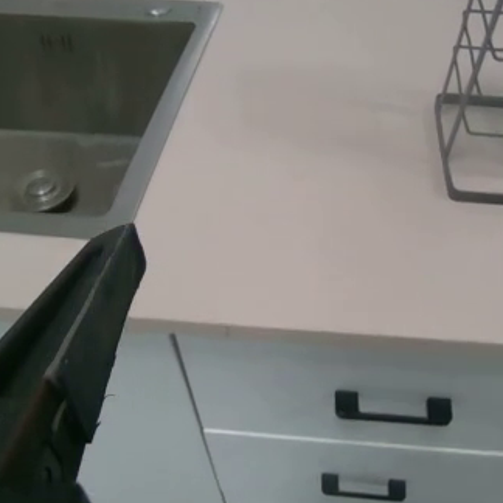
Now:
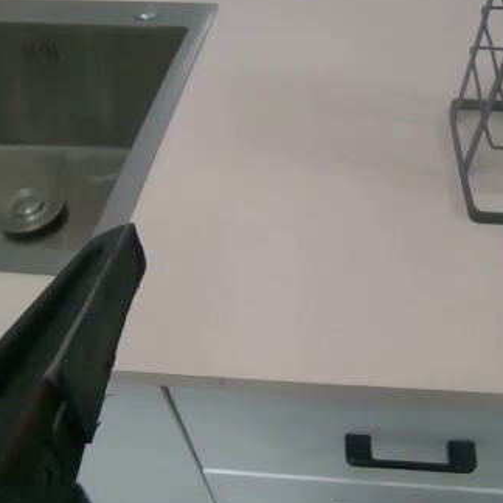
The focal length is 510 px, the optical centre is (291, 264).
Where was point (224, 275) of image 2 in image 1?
[229, 241]
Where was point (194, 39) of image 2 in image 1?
[201, 35]
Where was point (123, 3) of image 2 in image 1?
[133, 0]
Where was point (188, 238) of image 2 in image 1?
[197, 209]
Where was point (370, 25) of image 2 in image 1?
[363, 26]
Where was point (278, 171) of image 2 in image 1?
[278, 153]
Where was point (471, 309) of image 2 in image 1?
[447, 272]
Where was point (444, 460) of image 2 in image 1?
[423, 414]
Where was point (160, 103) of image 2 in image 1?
[169, 91]
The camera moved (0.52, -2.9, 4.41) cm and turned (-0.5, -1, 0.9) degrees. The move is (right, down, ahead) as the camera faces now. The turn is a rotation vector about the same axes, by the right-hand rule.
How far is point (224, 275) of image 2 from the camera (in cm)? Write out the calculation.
Match in image 1: (229, 241)
Lens distortion: small
With the camera's turn undone = (229, 241) rotated by (0.5, 1, -0.9) degrees = (238, 237)
Disparity in y = 237 - 275 = -38 px
Pixels from centre = 237 - 264 = -27 px
Depth = (focal length × move down - pixels from centre × move ahead) / disparity = (510 × (-2.9) - (-27) × 4.41) / (-38) = (-1479 - (-119.07)) / (-38) = -1359.93 / (-38) = 35.8 cm
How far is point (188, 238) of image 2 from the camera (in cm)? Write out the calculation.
Match in image 1: (197, 209)
Lens distortion: small
With the camera's turn undone = (197, 209) rotated by (0.5, 1, -0.9) degrees = (205, 206)
Disparity in y = 206 - 238 = -32 px
Pixels from centre = 206 - 264 = -58 px
Depth = (focal length × move down - pixels from centre × move ahead) / disparity = (510 × (-2.9) - (-58) × 4.41) / (-32) = (-1479 - (-255.78)) / (-32) = -1223.22 / (-32) = 38.2 cm
